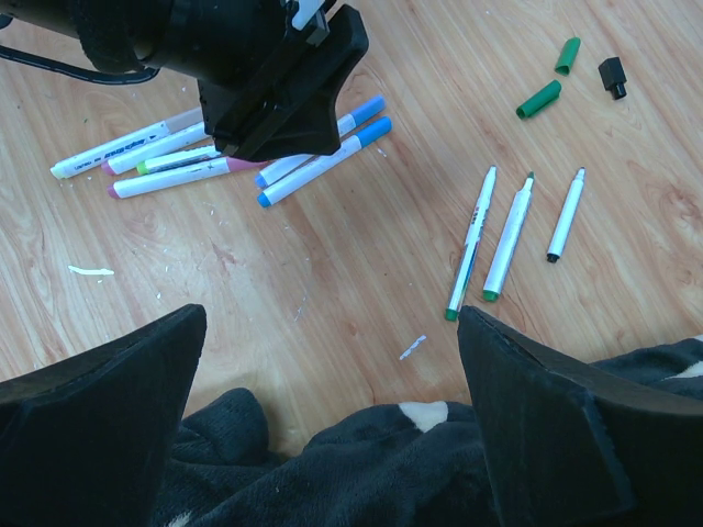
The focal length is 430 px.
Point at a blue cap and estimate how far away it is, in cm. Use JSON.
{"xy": [381, 126], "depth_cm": 34.1}
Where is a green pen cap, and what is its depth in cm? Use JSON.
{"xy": [569, 49], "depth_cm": 36.2}
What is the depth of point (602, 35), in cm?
37.4
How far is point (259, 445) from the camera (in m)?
0.273
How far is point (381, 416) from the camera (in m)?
0.290
